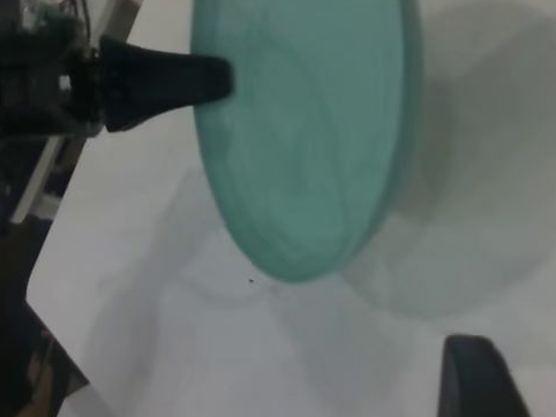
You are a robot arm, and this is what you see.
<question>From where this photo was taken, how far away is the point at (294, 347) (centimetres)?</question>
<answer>48.0 cm.</answer>
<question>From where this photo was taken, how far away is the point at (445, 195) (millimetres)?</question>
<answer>I'd say 422 mm.</answer>
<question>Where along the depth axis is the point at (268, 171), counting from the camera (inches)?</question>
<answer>15.7 in from the camera.</answer>
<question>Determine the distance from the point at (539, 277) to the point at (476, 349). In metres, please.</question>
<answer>Around 0.261 m.</answer>
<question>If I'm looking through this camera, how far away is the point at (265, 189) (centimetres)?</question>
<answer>39.9 cm or so.</answer>
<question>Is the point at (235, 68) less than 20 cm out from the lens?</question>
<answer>no</answer>
